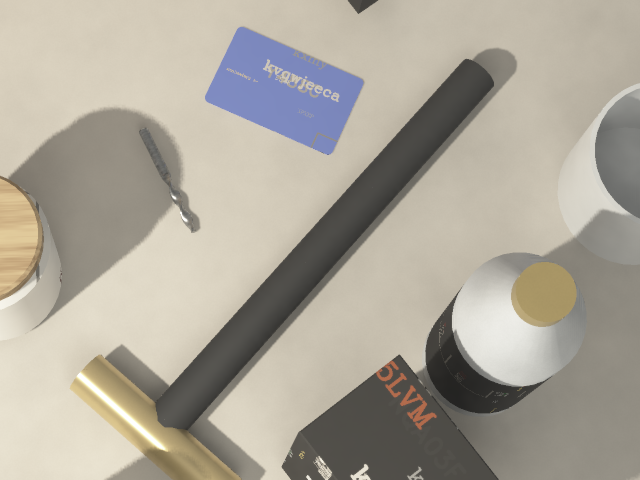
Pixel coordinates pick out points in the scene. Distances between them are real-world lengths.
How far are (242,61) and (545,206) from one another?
0.682 feet

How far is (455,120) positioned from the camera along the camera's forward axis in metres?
1.039

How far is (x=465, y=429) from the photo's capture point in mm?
1016

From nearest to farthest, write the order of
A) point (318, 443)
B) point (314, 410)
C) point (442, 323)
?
point (318, 443) < point (442, 323) < point (314, 410)

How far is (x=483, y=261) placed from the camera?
104.1 cm

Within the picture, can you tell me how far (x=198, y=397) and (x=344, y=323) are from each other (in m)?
0.103

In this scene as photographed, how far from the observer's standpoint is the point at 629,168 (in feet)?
3.471

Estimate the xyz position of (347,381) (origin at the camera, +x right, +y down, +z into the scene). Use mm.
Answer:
(16, 84, 1018)

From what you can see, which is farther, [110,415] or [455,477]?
[110,415]

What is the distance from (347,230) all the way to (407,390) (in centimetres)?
18.5

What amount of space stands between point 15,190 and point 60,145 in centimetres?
12.5

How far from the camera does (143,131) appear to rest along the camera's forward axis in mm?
1038

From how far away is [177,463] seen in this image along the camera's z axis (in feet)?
3.194

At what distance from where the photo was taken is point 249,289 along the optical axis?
1026 mm

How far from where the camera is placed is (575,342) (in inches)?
34.67

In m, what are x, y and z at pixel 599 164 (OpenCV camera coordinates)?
(0.173, -0.047, 1.057)

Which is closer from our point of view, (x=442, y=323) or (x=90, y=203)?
(x=442, y=323)
